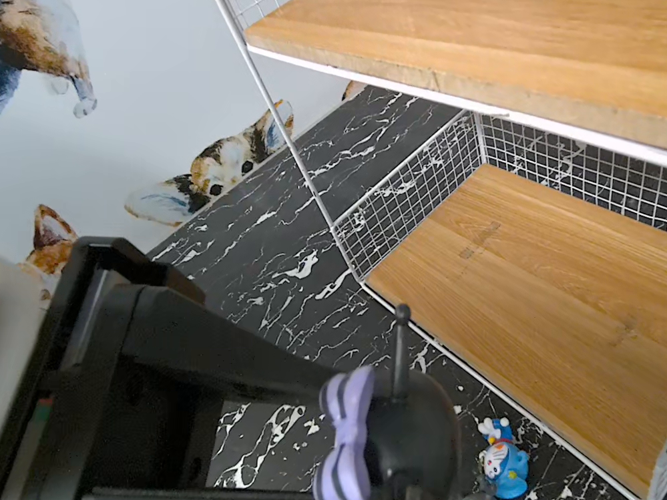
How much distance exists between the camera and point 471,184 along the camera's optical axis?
0.47 metres

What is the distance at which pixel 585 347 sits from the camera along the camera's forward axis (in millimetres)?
311

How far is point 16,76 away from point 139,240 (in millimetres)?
246

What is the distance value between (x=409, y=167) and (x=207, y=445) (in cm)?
45.6

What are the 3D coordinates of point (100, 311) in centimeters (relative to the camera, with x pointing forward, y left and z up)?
(13.0, 6.0, -1.5)

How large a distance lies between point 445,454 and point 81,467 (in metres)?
0.08

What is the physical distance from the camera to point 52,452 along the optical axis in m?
0.12

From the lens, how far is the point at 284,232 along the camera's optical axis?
1.906 ft

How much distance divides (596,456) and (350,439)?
253 mm

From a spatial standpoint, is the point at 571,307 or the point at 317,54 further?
the point at 571,307

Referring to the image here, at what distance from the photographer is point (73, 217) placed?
0.70m

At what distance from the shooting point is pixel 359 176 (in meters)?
0.59

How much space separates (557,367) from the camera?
0.31 m

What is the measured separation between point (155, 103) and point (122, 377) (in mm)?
630

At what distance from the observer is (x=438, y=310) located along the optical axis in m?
0.39

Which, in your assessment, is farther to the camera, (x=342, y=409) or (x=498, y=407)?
(x=498, y=407)

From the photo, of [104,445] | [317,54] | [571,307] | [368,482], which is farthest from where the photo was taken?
[571,307]

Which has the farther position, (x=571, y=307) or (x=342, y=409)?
(x=571, y=307)

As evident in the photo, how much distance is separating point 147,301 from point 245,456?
31.2 centimetres

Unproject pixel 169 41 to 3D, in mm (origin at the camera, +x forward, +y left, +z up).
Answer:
(662, 214, 263)

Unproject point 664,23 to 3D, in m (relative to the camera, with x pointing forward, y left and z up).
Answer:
(0.130, -0.106, 0.068)

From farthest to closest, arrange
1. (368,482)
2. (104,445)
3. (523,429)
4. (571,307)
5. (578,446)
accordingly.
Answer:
(571,307) → (523,429) → (578,446) → (104,445) → (368,482)

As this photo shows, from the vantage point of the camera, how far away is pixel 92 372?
0.403 ft
